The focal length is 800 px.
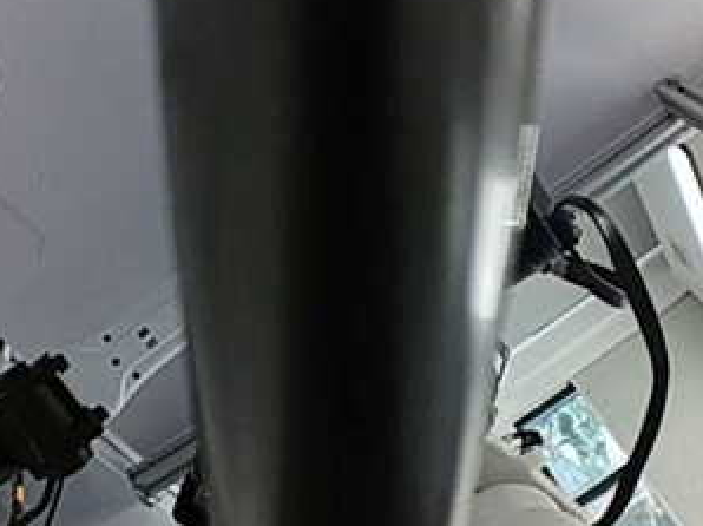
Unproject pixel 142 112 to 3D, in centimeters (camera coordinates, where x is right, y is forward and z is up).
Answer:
(-18.3, 67.6, 13.0)

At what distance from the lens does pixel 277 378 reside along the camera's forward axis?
0.136 ft

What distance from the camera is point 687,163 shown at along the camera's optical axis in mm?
4070

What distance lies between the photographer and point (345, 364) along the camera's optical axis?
40 mm

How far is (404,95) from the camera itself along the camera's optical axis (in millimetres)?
36

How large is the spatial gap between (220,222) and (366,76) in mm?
11

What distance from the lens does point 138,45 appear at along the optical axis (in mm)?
645

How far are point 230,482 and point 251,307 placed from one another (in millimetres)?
13

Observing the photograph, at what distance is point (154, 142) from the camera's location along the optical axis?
69.4 centimetres

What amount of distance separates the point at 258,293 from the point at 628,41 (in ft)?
2.629

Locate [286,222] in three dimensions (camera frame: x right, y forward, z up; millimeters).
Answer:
(-3, 38, 2)

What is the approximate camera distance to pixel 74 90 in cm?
64.8

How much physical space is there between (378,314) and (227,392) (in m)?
0.010

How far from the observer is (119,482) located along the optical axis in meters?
0.845

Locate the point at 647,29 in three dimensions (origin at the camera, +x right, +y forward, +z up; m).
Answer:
(0.302, 0.754, 0.232)

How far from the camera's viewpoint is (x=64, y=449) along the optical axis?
21.46 inches

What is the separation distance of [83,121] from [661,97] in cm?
58.1
